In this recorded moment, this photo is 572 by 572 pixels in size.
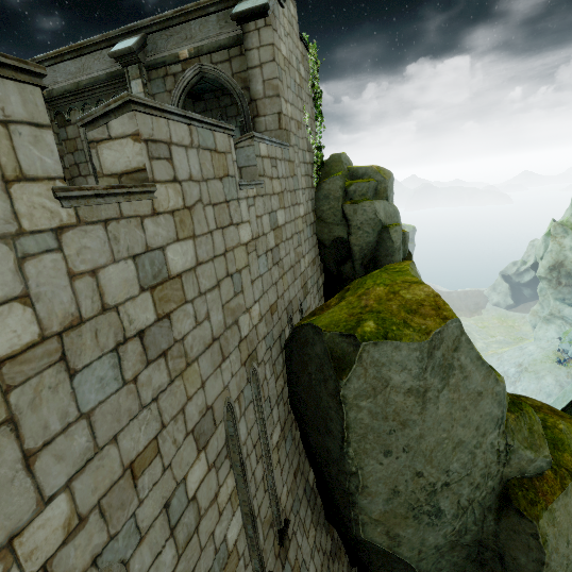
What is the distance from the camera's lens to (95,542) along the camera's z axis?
8.86ft

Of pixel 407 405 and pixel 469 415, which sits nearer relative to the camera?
pixel 407 405

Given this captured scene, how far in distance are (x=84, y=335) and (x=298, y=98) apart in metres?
8.93

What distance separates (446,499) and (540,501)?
1.69 m

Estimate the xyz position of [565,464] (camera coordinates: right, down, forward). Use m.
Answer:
(5.44, 3.46, 6.86)

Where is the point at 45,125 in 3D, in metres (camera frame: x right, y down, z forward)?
(-1.71, -1.14, 2.35)

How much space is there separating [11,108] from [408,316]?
528 centimetres

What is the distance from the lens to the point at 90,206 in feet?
8.88

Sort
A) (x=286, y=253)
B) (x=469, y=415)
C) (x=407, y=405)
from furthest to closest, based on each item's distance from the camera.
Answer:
(x=286, y=253) → (x=469, y=415) → (x=407, y=405)

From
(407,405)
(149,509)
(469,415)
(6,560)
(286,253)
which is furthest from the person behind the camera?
(286,253)

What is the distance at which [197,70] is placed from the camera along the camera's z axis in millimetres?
8242

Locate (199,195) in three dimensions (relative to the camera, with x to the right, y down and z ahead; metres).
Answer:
(-1.10, -1.16, 4.27)

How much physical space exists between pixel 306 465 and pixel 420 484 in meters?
3.35

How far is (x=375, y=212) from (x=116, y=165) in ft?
25.9

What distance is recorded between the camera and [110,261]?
113 inches

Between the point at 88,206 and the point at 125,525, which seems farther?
the point at 125,525

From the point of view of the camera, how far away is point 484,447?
6.16 m

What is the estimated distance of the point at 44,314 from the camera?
2.33m

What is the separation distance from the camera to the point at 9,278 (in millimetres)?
2118

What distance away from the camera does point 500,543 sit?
21.3 feet

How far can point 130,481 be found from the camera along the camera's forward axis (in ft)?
10.1

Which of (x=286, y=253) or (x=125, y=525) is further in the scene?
(x=286, y=253)

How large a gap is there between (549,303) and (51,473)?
273 feet
